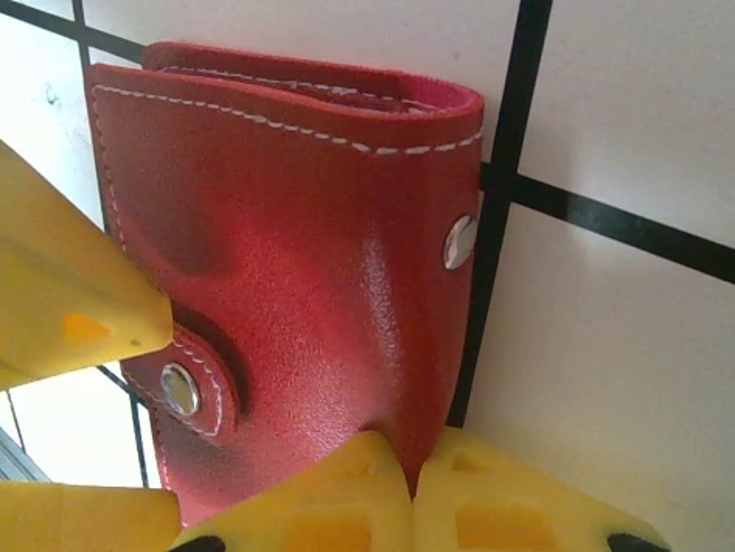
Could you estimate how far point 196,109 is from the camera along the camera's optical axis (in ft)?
0.274

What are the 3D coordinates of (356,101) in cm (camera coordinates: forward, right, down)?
(8.5, -0.1, -2.4)

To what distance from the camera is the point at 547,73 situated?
69mm

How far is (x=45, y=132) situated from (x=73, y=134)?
0.015 m

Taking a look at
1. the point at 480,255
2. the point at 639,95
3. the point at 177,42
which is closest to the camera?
the point at 639,95

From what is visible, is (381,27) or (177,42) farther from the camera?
(177,42)

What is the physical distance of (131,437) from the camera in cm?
19.6

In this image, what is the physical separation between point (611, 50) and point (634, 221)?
19 mm

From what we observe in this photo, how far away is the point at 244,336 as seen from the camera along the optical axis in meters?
0.096

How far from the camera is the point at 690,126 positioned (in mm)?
61

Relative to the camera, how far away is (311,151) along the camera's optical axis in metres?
0.071

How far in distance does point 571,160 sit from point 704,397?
0.032 m

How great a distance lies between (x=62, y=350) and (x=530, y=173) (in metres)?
0.066

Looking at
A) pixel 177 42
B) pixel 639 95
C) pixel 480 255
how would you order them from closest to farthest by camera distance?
pixel 639 95
pixel 480 255
pixel 177 42

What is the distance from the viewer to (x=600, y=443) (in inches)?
3.31

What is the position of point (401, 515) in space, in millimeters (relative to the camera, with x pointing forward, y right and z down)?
(68, 4, 26)

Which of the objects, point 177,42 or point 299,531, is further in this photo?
point 177,42

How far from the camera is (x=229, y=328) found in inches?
3.86

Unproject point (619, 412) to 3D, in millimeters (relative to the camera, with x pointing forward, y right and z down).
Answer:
(80, 33, 18)

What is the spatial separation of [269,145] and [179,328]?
43mm

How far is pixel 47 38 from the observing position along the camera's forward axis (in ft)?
0.451

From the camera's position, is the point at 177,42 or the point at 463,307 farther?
the point at 177,42
